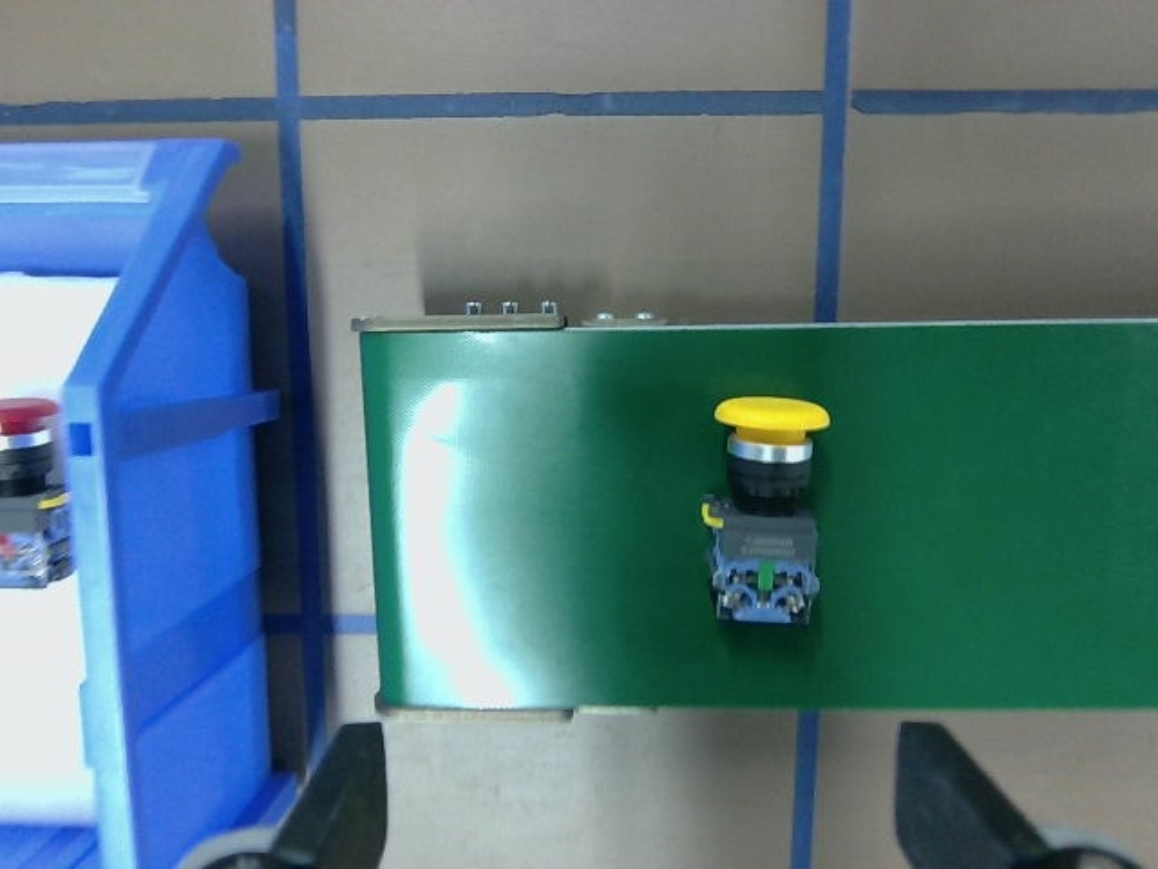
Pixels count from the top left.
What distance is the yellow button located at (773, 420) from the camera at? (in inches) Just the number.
11.9

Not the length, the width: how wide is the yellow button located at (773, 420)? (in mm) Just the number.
17

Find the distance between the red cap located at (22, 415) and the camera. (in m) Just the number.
0.340

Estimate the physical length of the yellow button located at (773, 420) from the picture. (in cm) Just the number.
4.0

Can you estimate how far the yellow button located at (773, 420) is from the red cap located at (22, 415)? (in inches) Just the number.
11.8

